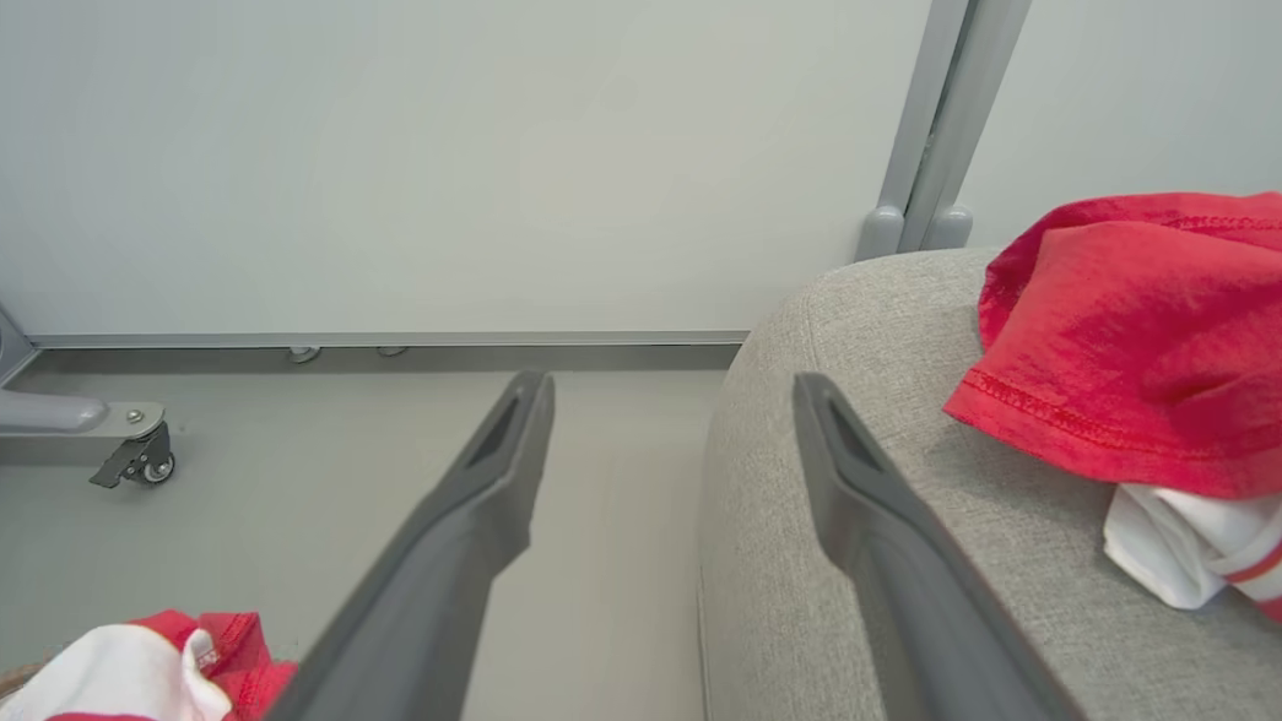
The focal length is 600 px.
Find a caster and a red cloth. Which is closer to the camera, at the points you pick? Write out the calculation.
Caster: pixel (141, 462), depth: about 57.4 cm
Red cloth: pixel (1202, 316), depth: about 16.1 cm
Compare the depths: 16.1 < 57.4
Answer: red cloth
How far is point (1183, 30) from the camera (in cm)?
48.4
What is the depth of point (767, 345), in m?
0.33
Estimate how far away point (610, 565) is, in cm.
54.7
